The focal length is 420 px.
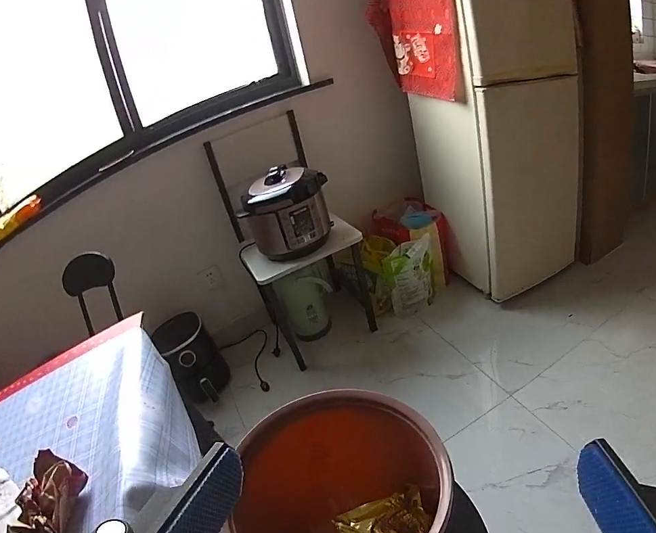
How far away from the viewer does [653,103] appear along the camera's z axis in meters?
1.596

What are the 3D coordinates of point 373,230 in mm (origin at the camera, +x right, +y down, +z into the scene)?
(196, -157, 1823)

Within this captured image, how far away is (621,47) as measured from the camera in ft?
3.903

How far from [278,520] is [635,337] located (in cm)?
142.2

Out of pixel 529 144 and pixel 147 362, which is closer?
pixel 147 362

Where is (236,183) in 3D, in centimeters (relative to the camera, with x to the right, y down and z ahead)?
(-36.7, -33.1, 160.9)

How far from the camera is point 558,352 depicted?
4.210 feet

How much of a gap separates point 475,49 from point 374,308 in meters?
1.075

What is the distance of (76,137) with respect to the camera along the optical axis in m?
1.398

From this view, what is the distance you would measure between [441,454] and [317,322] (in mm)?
1313

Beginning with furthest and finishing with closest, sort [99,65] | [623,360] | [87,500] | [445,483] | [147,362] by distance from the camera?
1. [99,65]
2. [623,360]
3. [147,362]
4. [87,500]
5. [445,483]

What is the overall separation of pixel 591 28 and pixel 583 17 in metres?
0.048

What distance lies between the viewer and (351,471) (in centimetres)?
52.5

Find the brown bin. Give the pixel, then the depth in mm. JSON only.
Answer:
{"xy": [341, 484], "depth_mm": 530}

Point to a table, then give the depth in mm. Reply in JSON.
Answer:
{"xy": [91, 396], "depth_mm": 598}

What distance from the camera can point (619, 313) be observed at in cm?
133.5

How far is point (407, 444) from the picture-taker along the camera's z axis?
455mm

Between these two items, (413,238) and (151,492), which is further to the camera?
(413,238)

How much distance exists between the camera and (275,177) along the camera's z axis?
136.6 cm
